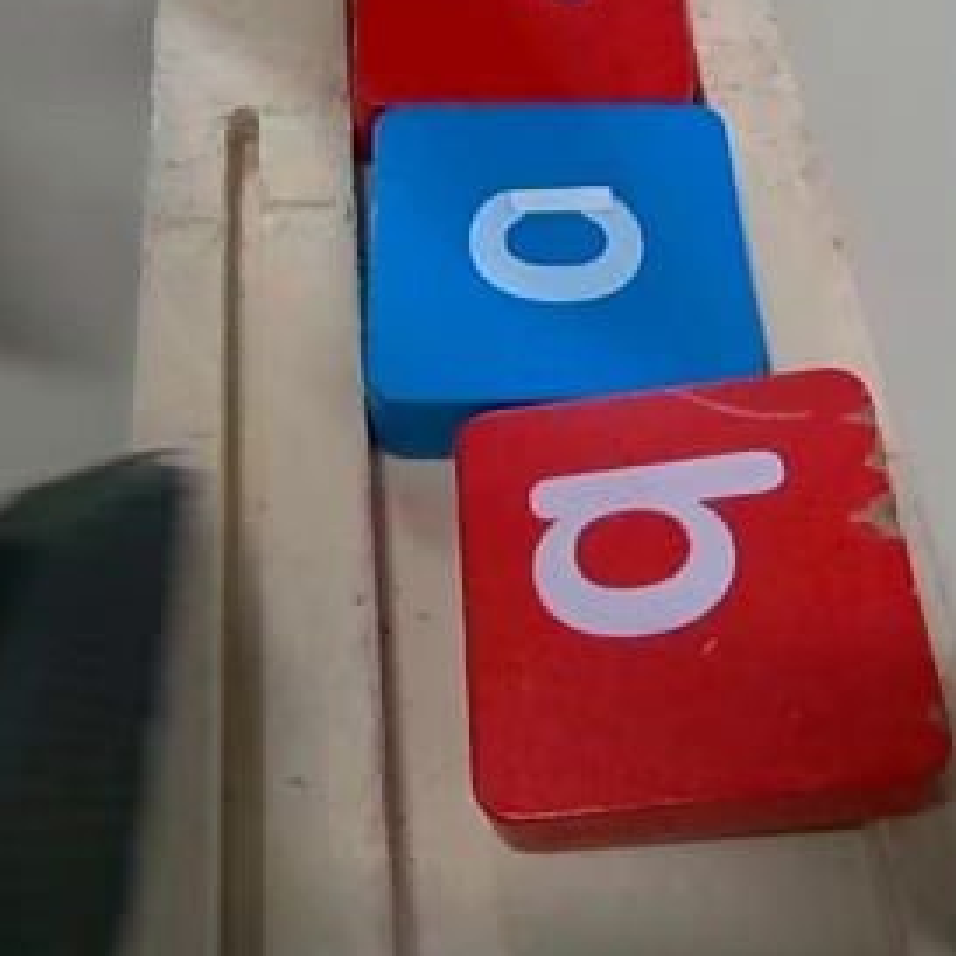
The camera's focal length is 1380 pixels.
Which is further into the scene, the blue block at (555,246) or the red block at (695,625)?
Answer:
the blue block
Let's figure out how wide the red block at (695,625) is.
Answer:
0.030 m
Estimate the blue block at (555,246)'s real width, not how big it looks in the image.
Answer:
0.031 m
